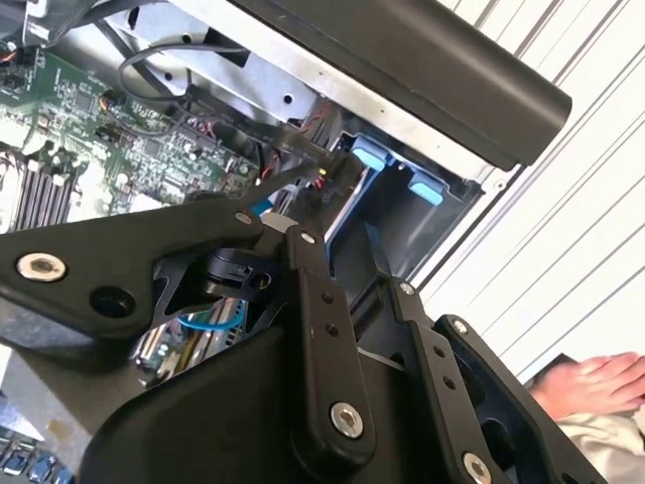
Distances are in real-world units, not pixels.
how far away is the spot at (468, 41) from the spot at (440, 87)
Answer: About 1.9 centimeters.
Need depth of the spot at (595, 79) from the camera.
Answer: Roughly 29.8 centimeters from the viewpoint.
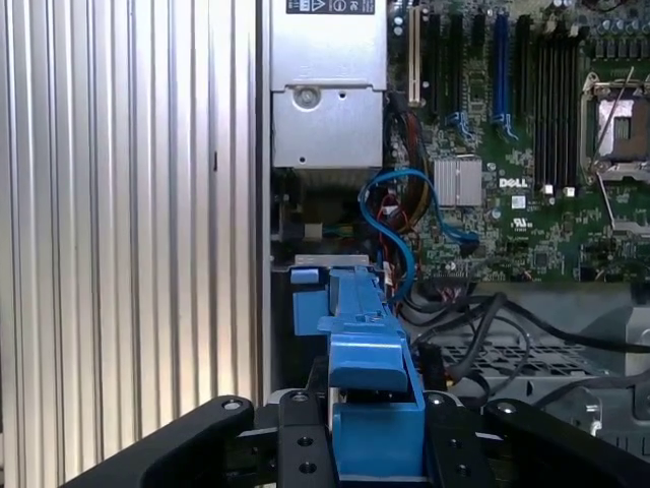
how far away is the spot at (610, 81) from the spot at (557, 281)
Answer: About 18.9 centimeters.
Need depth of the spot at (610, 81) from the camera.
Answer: Roughly 36.4 centimeters from the viewpoint.
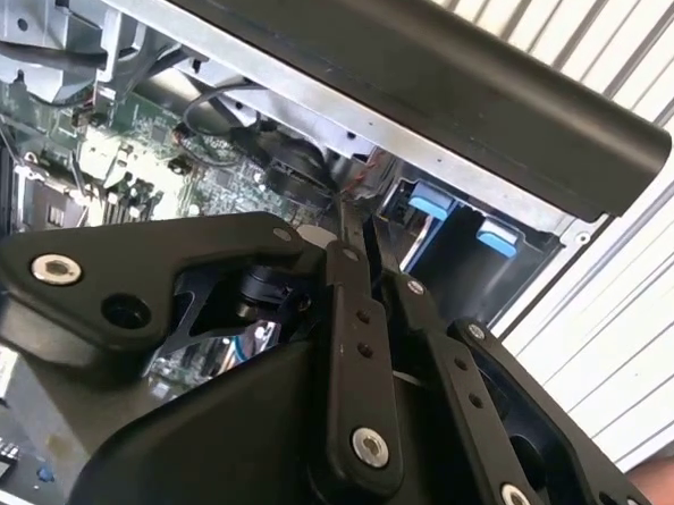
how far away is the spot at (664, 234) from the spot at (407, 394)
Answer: About 32.1 centimeters.
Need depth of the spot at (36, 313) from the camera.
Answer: Roughly 6.3 centimeters from the viewpoint.
